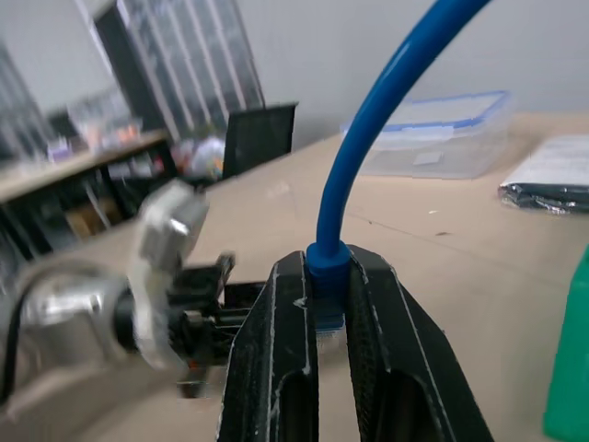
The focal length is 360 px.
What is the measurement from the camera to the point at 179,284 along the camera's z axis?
0.21 m

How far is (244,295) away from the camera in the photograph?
0.23 m

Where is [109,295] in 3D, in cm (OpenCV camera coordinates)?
(-10.6, 4.4, 21.2)

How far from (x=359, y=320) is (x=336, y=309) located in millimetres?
18

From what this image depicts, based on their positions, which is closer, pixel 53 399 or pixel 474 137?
pixel 53 399

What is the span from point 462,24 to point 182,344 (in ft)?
0.64

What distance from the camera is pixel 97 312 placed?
0.21 meters

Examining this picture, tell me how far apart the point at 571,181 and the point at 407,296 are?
1.032ft

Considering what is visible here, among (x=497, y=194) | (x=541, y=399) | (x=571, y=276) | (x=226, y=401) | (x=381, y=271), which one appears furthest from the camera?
(x=497, y=194)

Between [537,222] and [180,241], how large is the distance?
0.29 meters

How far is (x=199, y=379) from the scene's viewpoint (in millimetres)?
227

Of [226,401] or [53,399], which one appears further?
[53,399]

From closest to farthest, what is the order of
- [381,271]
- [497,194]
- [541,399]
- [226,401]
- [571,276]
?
[226,401]
[381,271]
[541,399]
[571,276]
[497,194]

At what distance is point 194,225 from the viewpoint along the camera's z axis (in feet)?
0.65

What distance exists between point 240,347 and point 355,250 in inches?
1.45

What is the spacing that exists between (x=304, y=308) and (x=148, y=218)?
14.1 centimetres

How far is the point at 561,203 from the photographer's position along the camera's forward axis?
29.2 cm

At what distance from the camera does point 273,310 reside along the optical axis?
0.07 metres

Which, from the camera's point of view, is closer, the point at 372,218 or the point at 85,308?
the point at 85,308

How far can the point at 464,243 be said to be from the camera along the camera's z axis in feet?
1.00

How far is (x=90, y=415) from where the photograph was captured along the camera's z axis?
24.0 cm

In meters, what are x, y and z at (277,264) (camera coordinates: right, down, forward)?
(-0.003, 0.010, 0.084)

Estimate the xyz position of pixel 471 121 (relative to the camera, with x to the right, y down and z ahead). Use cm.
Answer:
(18.7, -10.2, 36.9)
